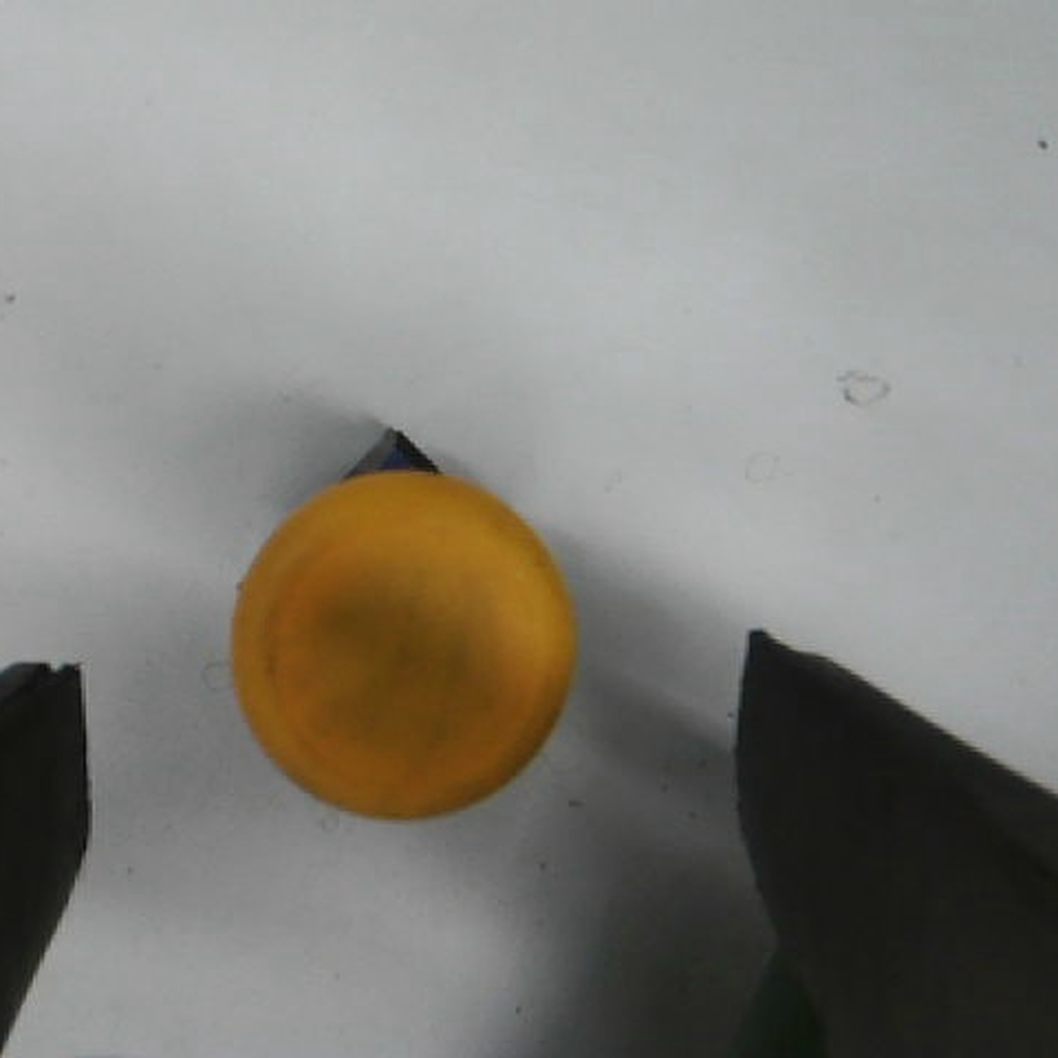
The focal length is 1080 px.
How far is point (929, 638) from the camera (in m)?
0.205
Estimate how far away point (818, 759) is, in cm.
10.0
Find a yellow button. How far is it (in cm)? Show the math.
Location: (406, 629)
Opposite edges: (282, 767), (523, 525)
Apparent size = √((523 - 282)² + (767 - 525)²) = 342 px
Physical size ≈ 3.8 cm
Depth = focal length × physical size / apparent size = 1080 × 3.8 / 342 = 12.0 cm
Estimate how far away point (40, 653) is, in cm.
19.0
